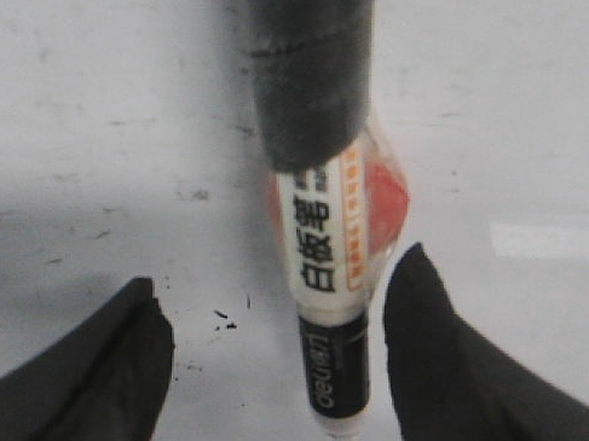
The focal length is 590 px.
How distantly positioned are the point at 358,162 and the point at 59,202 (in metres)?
0.073

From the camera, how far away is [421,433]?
0.103 meters

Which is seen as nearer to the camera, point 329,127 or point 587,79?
point 329,127

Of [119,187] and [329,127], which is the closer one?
[329,127]

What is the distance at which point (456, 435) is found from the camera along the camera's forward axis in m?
0.087

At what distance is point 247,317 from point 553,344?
0.081 meters

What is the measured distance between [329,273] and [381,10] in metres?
0.050

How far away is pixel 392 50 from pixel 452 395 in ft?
0.206

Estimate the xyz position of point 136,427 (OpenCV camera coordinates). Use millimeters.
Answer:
(-27, 36, 105)

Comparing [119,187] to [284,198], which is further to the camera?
[119,187]

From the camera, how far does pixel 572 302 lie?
0.502ft

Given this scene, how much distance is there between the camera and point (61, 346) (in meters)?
0.092

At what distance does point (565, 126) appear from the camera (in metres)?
0.123

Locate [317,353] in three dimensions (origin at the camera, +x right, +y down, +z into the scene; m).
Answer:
(0.005, 0.027, 0.123)

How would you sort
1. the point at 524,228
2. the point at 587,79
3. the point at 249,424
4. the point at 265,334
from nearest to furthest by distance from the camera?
the point at 587,79 < the point at 524,228 < the point at 265,334 < the point at 249,424

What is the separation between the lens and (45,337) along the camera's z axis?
0.527 ft

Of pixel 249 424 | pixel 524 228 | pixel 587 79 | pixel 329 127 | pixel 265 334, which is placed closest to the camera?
pixel 329 127

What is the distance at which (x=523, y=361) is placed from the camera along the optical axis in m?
0.166

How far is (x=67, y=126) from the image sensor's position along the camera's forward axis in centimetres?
12.3

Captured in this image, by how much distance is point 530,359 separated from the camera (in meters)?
0.165

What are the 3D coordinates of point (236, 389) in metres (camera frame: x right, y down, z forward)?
(-0.017, 0.048, 0.174)

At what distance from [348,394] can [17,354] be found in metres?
0.094

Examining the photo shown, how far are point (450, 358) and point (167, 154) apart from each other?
0.071 m
